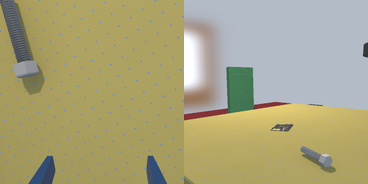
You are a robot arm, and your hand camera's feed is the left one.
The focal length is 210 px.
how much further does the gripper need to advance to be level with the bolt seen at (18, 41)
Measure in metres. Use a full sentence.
Projected onto the approach axis, the distance from the fingertips to the bolt seen at (18, 41) comes to 0.067 m.

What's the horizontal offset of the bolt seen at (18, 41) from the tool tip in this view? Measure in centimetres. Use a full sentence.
The lateral shift required before the jaws line up with the bolt seen at (18, 41) is 7.1 cm left.

